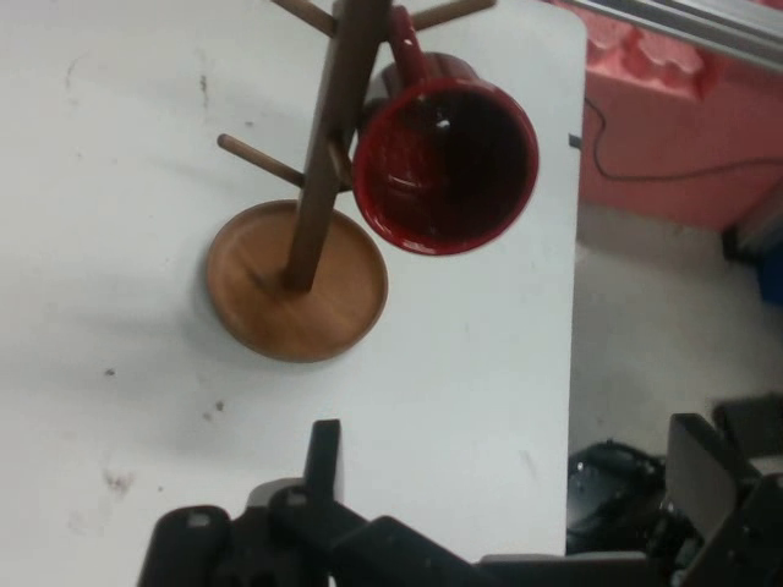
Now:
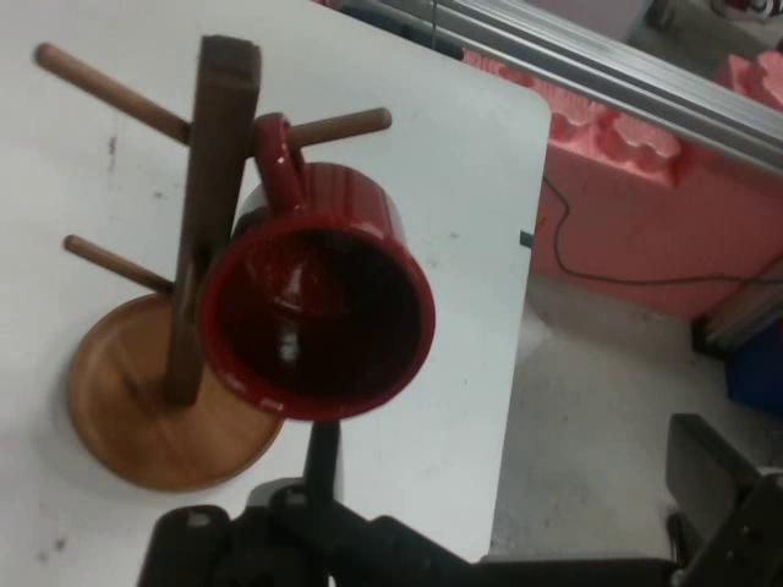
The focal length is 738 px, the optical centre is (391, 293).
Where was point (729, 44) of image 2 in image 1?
out of view
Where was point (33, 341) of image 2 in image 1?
[168, 249]
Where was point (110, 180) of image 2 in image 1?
[207, 113]
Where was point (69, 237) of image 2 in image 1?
[221, 136]
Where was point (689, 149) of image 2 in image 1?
[711, 63]
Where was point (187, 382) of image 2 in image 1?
[307, 268]
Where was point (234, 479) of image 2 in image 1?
[349, 351]
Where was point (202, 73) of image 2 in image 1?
out of view
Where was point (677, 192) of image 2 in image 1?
[702, 105]
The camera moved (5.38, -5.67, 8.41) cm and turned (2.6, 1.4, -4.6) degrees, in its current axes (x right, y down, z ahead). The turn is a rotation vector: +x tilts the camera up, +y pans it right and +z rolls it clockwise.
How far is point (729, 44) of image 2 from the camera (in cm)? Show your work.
Same point in image 1: out of view, so can't triangulate
Depth by eye ≈ 201.8 cm
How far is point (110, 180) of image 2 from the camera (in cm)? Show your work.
Same point in image 1: (207, 113)
Lens distortion: small
With the camera's turn undone = (207, 113) rotated by (-2.6, -1.4, 4.6) degrees = (203, 132)
Shift in x = 203 - 110 = 93 px
Pixels from centre = 203 - 391 = -188 px
Depth = (focal length · move right - pixels from centre · move ahead) / shift = (738 · 5.38 - (-188) · 8.41) / 93 = (3970.44 - (-1581.08)) / 93 = 5551.52 / 93 = 59.7 cm
